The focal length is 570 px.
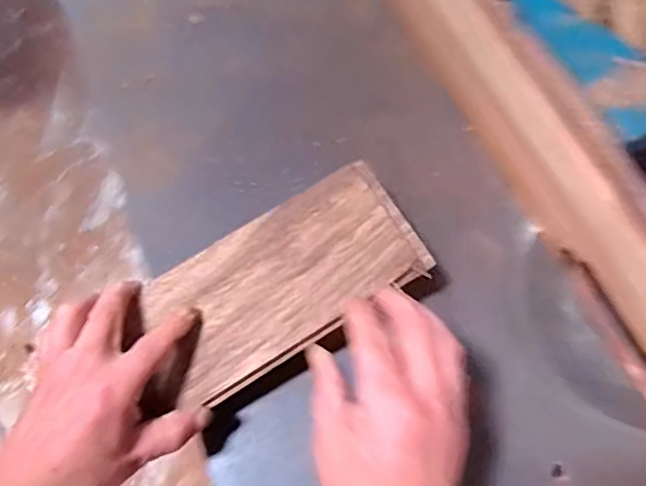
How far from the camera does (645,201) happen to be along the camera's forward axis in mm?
388

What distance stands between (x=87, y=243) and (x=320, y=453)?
1.19 m

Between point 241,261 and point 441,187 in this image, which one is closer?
point 241,261

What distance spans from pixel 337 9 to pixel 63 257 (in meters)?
1.02

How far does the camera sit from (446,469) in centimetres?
31.1

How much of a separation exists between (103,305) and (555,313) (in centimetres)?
34.6

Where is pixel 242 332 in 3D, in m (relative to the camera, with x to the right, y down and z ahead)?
(-0.059, 0.065, 0.416)

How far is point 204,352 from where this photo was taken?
41.2 cm

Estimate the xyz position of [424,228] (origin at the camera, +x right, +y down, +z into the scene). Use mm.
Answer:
(89, -13, 505)

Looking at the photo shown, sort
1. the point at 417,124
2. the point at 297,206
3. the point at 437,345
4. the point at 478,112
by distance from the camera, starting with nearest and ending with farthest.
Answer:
the point at 437,345 → the point at 297,206 → the point at 478,112 → the point at 417,124

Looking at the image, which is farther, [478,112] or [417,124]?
[417,124]

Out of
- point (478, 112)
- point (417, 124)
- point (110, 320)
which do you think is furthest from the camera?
point (417, 124)

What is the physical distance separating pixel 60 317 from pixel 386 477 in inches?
9.43

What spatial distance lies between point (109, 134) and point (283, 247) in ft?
3.67

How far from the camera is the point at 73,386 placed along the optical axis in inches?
13.65

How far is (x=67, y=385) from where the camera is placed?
34.8 centimetres

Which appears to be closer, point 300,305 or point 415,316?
point 415,316

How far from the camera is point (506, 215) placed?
0.50m

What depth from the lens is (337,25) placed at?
595mm

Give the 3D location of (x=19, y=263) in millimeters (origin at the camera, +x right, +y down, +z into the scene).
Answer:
(-710, 47, 1341)

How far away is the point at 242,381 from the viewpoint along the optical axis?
410 millimetres

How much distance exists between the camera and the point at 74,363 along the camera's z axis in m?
0.36

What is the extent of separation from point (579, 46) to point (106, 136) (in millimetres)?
1211
